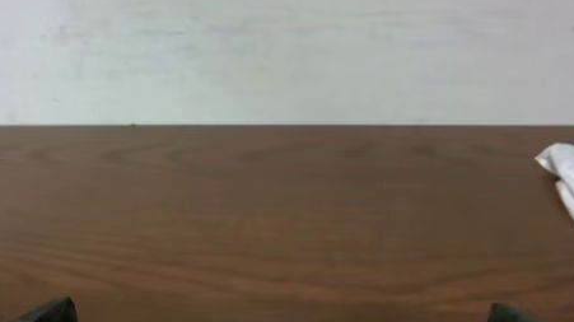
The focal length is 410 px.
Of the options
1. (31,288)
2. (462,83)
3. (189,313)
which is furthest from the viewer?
(462,83)

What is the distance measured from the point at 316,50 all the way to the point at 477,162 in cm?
25.3

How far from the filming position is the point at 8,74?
64.6 centimetres

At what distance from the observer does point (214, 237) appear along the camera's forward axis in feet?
1.292

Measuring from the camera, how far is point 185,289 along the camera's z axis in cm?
33.3

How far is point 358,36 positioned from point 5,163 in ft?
1.676

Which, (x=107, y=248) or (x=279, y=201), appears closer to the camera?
(x=107, y=248)

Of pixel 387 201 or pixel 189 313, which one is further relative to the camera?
pixel 387 201

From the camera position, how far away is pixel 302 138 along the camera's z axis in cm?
58.4

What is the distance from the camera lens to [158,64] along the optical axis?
607 mm

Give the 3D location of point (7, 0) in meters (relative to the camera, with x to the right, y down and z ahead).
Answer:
(-0.401, -0.229, 0.592)

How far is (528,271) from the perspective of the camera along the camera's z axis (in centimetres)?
33.3

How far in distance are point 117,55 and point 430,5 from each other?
437mm

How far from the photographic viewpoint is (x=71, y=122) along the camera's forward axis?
672 millimetres

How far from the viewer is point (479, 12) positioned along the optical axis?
0.524 m

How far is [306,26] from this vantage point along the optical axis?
55.6 cm

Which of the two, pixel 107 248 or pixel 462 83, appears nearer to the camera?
pixel 107 248

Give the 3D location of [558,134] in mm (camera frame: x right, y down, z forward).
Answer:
(360, -35, 554)

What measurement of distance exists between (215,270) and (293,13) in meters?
0.357

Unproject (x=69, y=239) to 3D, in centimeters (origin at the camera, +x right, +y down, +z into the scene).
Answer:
(-21.6, 7.8, 40.0)

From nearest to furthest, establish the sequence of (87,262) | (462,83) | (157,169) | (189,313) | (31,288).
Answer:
(189,313) → (31,288) → (87,262) → (157,169) → (462,83)

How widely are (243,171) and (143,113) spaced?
239 mm

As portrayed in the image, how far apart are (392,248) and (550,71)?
14.27 inches
